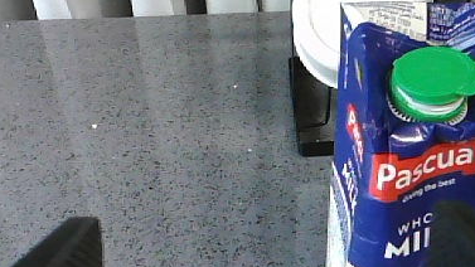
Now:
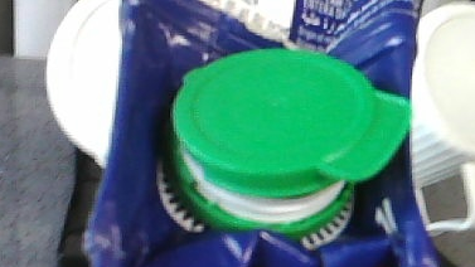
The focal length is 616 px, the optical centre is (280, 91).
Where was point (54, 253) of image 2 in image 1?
[293, 143]
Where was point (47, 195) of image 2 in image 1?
[272, 109]
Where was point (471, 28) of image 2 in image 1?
out of view
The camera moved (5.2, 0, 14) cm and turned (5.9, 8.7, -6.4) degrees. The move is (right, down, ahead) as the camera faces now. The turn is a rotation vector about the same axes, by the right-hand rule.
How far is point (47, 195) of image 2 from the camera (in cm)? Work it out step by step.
Match in image 1: (272, 109)
Lens distortion: small
Without the rotation = (272, 109) rotated by (-5.9, -8.7, 6.4) degrees = (172, 167)
Shift in x = 172 - 47 = 125 px
Pixels from centre = 172 - 280 = -108 px
Depth = (focal length * move right - pixels from centre * move ahead) / shift = (616 * 5.2 - (-108) * 14) / 125 = (3203.2 - (-1512)) / 125 = 4715.2 / 125 = 37.7 cm
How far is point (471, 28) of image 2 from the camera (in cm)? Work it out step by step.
Match in image 1: out of view, so can't triangulate
Depth by eye: about 29.6 cm
